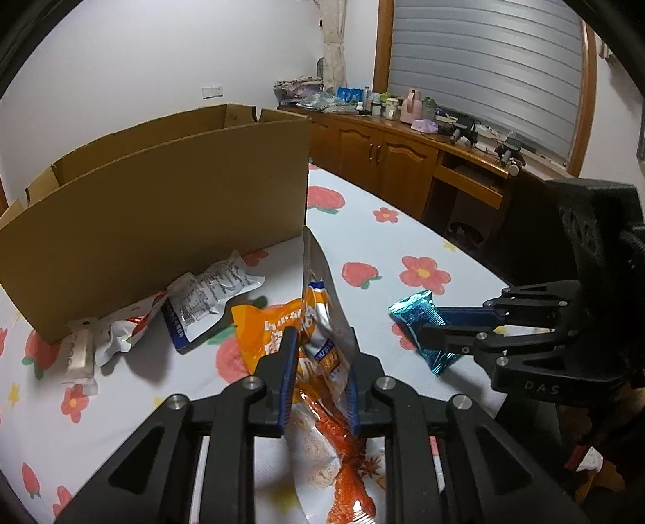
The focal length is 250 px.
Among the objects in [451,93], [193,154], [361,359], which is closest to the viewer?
[361,359]

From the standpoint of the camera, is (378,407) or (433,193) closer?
(378,407)

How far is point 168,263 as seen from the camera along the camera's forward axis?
179 mm

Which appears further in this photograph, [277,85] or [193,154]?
[277,85]

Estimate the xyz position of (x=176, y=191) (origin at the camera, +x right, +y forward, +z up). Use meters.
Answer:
(-0.102, 0.151, 0.050)

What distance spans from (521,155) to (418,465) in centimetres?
131.0

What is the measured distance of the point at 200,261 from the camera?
0.200 meters

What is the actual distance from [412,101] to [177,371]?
5.325 ft

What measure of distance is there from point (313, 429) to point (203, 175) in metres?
0.177

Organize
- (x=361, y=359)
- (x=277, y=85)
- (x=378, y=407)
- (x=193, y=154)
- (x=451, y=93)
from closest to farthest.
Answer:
(x=378, y=407) → (x=361, y=359) → (x=193, y=154) → (x=451, y=93) → (x=277, y=85)

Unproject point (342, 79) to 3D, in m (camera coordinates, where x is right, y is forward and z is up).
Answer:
(0.164, 1.642, 1.482)

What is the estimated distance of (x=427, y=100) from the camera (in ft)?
3.910

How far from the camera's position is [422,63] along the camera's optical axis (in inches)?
47.55

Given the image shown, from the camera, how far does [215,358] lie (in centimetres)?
15.2

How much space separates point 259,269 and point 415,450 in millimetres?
197

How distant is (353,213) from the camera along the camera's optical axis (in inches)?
12.20

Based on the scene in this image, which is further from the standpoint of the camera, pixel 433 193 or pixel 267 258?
pixel 433 193

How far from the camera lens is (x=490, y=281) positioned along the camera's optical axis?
0.752 ft

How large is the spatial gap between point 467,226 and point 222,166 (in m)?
1.552

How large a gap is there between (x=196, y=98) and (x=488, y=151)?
2.036 m

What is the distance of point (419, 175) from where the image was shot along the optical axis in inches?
45.99

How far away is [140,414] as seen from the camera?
108 mm

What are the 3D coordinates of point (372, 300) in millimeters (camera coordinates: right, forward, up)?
(41, 204, -32)
